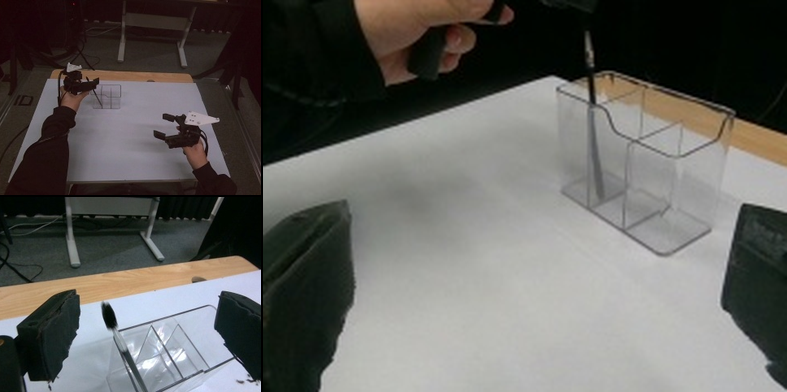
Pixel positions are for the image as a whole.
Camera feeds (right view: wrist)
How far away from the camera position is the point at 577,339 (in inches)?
12.13

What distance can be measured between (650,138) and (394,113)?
3.229ft

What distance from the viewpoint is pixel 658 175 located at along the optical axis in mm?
340

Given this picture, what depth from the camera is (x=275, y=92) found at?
1.056ft

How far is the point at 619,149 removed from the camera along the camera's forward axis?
0.362 meters

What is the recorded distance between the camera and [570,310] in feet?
1.079

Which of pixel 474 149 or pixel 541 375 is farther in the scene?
pixel 474 149

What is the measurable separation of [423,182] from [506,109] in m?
0.188

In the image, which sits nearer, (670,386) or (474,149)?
(670,386)

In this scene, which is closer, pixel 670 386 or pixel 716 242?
pixel 670 386

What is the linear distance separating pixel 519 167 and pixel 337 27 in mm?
224

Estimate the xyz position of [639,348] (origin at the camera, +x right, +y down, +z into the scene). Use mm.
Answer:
(70, 94, 299)

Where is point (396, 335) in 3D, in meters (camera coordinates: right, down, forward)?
(-0.087, 0.095, 0.319)

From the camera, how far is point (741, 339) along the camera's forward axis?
30.1 cm

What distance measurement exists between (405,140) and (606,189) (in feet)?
0.907

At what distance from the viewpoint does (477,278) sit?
0.363 metres

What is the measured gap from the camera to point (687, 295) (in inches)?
13.19
